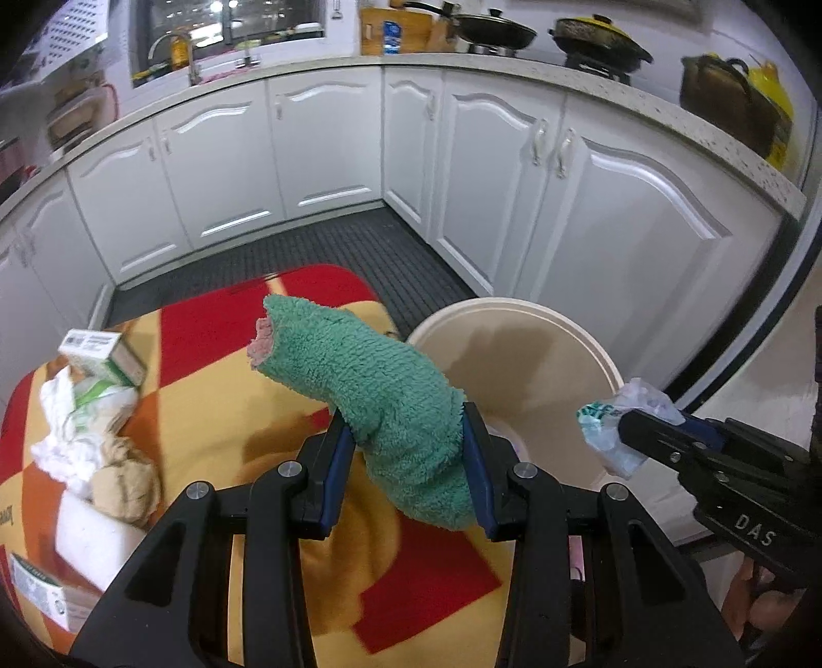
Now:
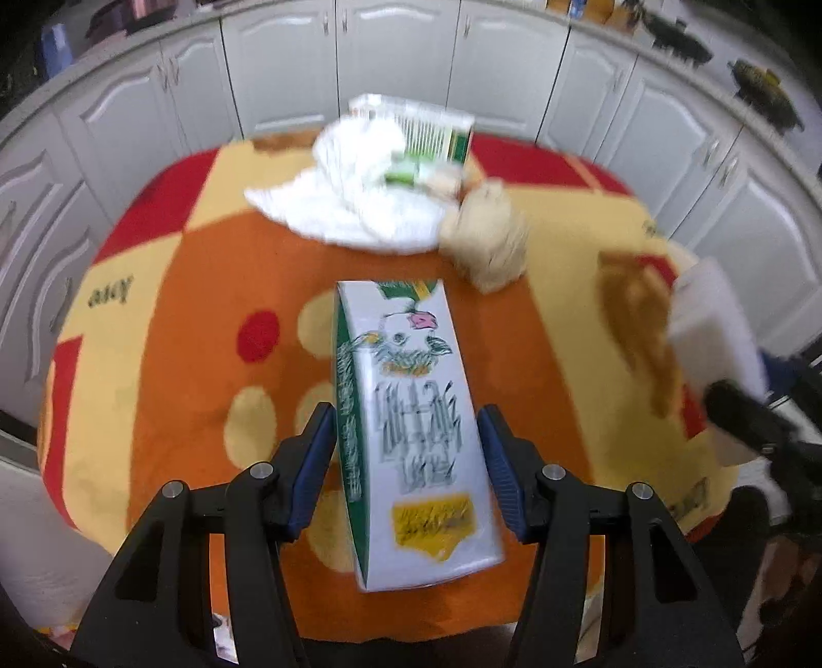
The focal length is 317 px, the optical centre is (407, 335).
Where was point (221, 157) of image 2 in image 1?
[32, 386]
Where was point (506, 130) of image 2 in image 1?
[349, 200]
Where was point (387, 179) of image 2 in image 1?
[76, 427]
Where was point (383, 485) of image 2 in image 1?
out of view
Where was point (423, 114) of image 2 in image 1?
[87, 347]
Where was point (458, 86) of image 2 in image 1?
[287, 173]
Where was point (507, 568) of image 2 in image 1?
out of view
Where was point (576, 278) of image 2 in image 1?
hidden
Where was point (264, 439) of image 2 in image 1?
out of view
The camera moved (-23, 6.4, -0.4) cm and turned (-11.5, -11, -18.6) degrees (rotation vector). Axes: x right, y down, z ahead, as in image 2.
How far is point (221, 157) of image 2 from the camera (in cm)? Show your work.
In image 1: (32, 386)
Lens distortion: too large to triangulate
Estimated depth ~ 25.7 cm
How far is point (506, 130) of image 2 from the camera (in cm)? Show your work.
In image 1: (349, 200)
Lens distortion: too large to triangulate
Estimated depth ~ 119.5 cm
